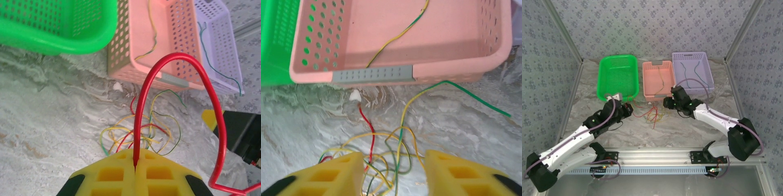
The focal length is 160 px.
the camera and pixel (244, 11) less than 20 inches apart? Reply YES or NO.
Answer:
NO
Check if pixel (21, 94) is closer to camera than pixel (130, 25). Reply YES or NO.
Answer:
YES
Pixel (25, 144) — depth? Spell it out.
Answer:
eight inches
